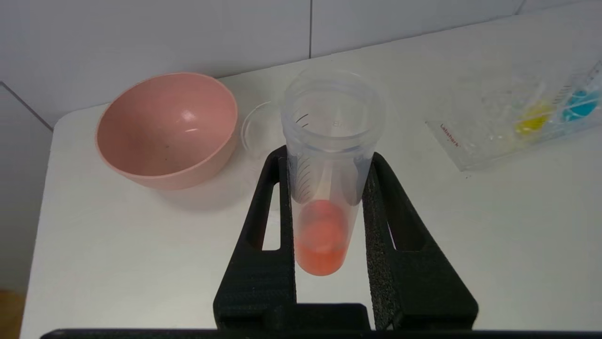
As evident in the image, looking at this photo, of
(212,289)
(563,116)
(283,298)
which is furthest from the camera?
(563,116)

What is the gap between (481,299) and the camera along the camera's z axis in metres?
0.295

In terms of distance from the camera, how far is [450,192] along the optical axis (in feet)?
1.169

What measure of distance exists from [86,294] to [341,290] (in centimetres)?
26.0

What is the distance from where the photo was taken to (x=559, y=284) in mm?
300

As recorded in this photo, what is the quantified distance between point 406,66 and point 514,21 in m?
0.238

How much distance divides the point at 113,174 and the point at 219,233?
6.53 inches

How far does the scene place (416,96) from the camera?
1.434ft

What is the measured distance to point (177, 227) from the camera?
344mm

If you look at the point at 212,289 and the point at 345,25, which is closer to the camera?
the point at 212,289

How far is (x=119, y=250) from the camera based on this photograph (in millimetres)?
331

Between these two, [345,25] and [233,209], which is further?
[345,25]

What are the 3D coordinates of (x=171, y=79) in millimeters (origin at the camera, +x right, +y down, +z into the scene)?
(-152, -105, 364)

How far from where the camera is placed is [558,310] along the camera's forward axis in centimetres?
28.7

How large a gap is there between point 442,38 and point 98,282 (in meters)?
0.593

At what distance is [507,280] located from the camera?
0.994 ft

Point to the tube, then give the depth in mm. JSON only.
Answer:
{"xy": [324, 197], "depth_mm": 113}

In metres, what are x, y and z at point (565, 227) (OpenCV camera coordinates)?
(0.294, 0.066, 0.331)
